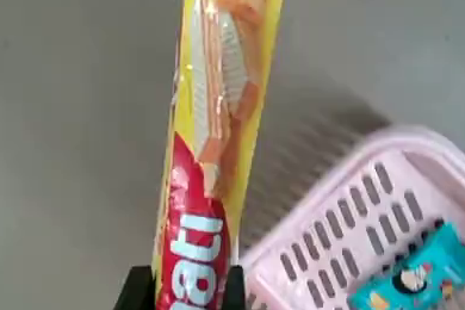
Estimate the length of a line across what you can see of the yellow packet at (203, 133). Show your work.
True size ≈ 2.1 cm
Edge pixels: (170, 130), (255, 139)
Apparent size = √((255 − 170)² + (139 − 130)²) = 85 px
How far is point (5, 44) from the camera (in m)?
0.593
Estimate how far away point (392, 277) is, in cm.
46.2
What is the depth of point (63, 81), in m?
0.575
